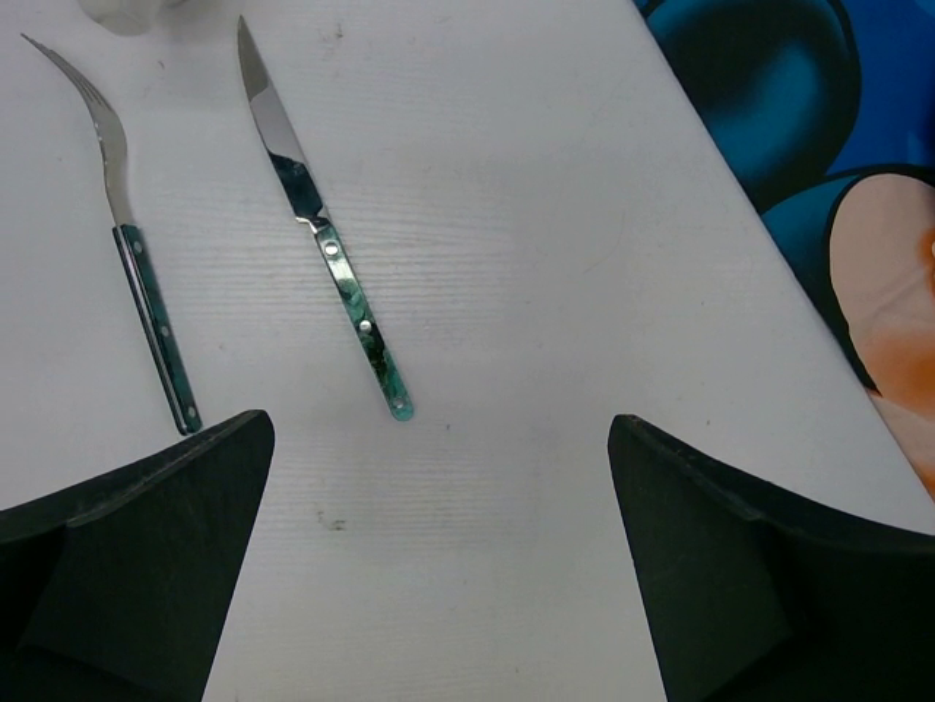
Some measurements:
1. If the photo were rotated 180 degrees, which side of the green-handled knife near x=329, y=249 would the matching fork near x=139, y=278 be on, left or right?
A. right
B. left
A
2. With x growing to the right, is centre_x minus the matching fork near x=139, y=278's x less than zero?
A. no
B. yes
A
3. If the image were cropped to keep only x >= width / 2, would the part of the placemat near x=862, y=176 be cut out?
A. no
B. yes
A
